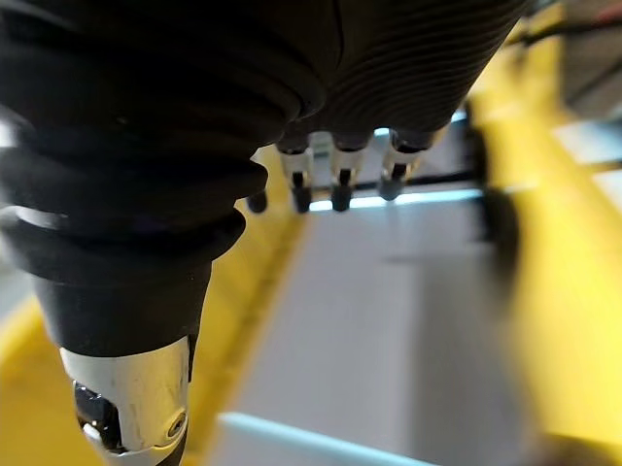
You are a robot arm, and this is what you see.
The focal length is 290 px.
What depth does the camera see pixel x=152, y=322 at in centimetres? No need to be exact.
7 cm
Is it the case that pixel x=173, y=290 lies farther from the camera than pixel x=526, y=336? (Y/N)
N
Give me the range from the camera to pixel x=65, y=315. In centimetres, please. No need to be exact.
6 cm
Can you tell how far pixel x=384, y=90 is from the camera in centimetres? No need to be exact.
8 cm
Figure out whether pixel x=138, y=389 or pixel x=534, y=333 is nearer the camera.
pixel x=138, y=389
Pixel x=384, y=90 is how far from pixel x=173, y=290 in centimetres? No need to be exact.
8 cm
